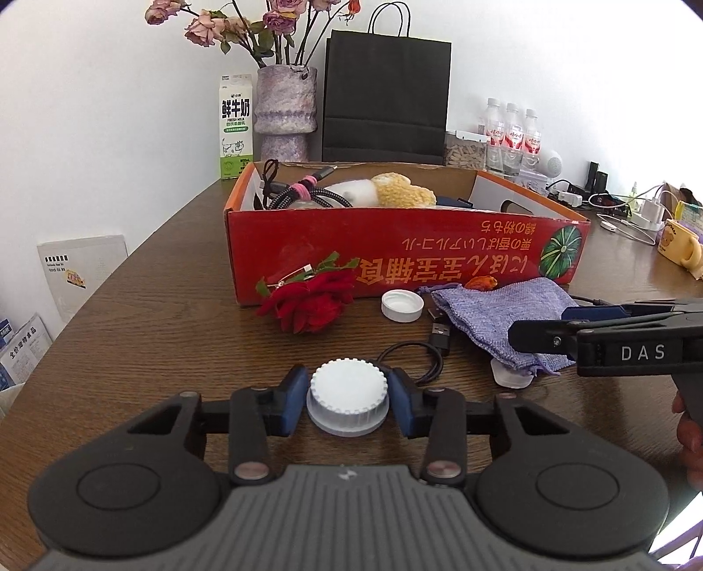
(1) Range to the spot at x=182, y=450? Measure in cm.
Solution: The camera is 6.1 cm from the spot at x=182, y=450.
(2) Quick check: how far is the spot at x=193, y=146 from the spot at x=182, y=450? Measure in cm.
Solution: About 81.4 cm apart.
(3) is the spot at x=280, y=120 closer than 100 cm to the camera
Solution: yes
